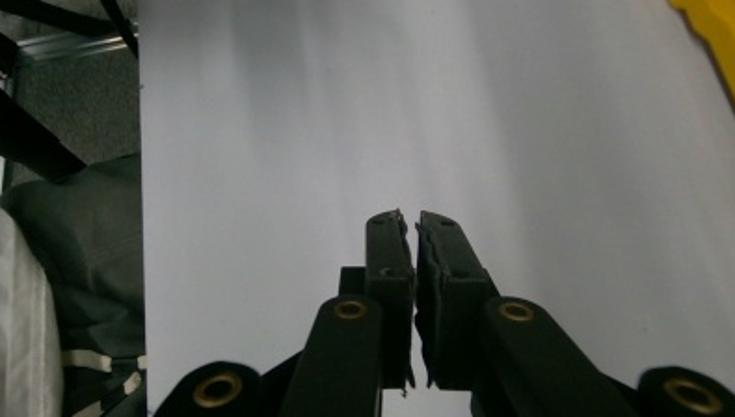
Tell me how far into the scene the spot at pixel (194, 54) sits, measured from the camera.
Options: 6 inches | 3 inches | 11 inches | 2 inches
11 inches
Tell me how far into the scene the spot at pixel (60, 26) sits, measured from the camera.
Options: 42 inches | 11 inches | 22 inches | 79 inches
42 inches
Tell me how far into the scene the spot at pixel (43, 108) sits, measured from the camera.
Options: 29 inches | 19 inches | 13 inches | 43 inches
43 inches
Tell me how far into the scene the spot at pixel (503, 218) sits, measured from the camera.
Options: 18 inches | 35 inches | 9 inches
9 inches
Tell me how far into the scene the spot at pixel (86, 175) sits, measured from the camera.
Options: 14 inches | 6 inches | 29 inches
14 inches
Tell me how far into the scene the spot at pixel (75, 82) sits, measured from the camera.
Options: 43 inches | 29 inches
43 inches
What is the depth value of the spot at pixel (678, 352)?
Options: 16 inches | 4 inches | 8 inches
8 inches
